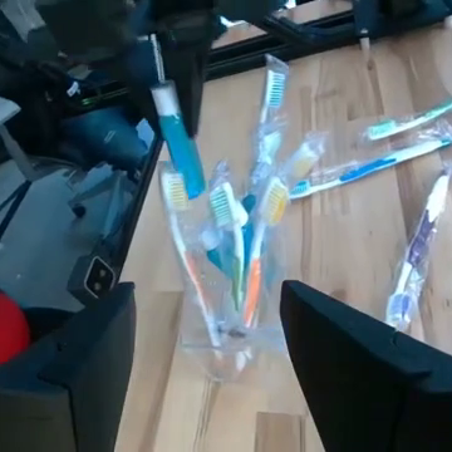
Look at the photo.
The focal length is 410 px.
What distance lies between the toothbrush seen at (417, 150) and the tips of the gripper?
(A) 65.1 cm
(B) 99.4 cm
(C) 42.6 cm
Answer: (C)
